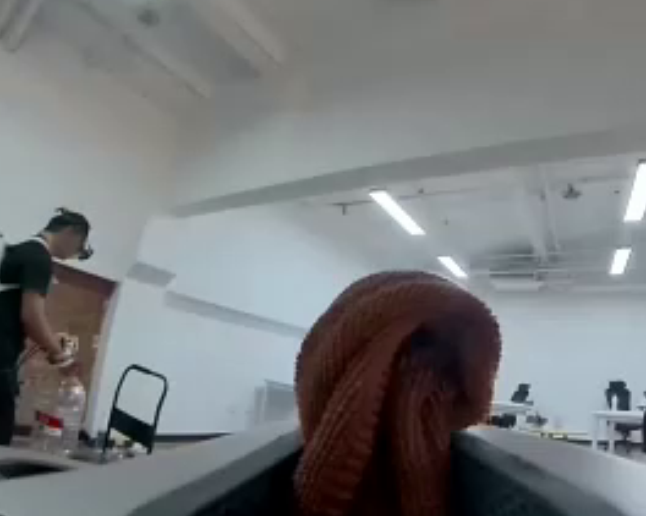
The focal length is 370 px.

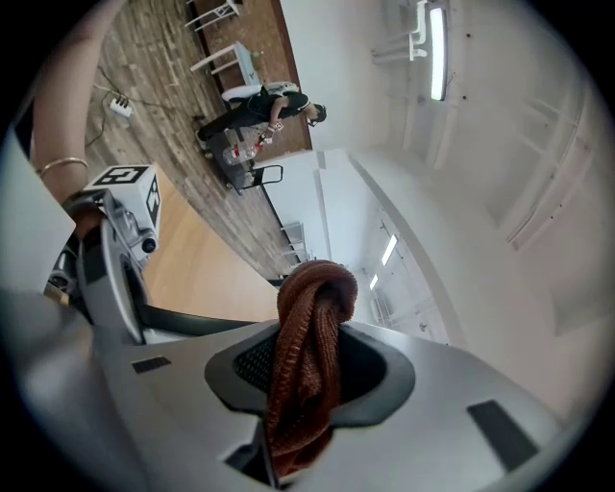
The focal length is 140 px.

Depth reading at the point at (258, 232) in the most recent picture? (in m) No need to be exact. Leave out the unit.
3.2
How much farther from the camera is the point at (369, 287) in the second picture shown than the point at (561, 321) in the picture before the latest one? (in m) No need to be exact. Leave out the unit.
1.0
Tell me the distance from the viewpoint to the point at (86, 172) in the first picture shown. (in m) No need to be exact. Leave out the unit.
3.3
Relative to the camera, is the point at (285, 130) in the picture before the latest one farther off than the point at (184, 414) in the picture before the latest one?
no
